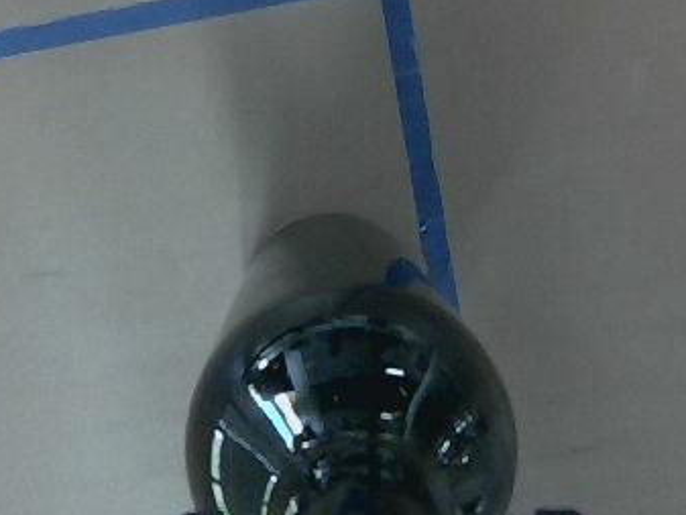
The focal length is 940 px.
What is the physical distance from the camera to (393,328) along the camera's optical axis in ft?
0.657

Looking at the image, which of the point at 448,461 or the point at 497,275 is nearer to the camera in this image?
the point at 448,461

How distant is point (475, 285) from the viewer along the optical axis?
35.7 cm

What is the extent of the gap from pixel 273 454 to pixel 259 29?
193 millimetres

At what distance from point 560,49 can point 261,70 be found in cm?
10.9

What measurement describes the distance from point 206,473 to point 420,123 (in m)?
0.184

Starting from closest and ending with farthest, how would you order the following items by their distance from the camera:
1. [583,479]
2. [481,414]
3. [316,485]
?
1. [316,485]
2. [481,414]
3. [583,479]

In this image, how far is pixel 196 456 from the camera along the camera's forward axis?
0.659ft

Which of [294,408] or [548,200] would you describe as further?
[548,200]

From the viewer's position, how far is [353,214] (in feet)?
1.149

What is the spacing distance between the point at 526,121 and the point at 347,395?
0.614ft

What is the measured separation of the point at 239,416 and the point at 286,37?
0.182 meters

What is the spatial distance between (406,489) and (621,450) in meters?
0.224

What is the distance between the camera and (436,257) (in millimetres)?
354

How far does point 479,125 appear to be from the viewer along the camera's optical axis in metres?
0.346

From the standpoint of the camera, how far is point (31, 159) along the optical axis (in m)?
0.343

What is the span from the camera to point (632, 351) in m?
0.363

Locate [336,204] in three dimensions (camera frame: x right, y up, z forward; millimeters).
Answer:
(-2, 20, 350)

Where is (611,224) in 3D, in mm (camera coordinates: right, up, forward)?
(100, 12, 355)

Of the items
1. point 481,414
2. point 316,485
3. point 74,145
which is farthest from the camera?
point 74,145

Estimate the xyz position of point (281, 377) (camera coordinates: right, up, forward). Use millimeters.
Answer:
(-13, -25, 194)

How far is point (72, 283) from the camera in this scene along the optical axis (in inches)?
13.83

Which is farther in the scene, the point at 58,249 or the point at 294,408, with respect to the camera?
the point at 58,249
